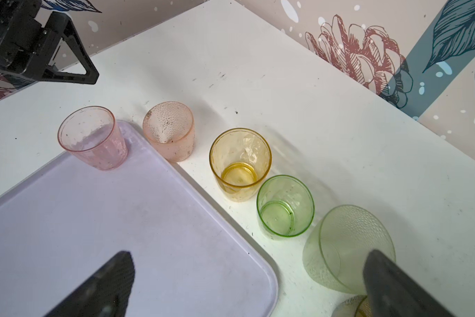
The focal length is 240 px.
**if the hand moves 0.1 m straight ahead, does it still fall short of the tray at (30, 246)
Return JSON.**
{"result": true}

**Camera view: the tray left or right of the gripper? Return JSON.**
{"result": "left"}

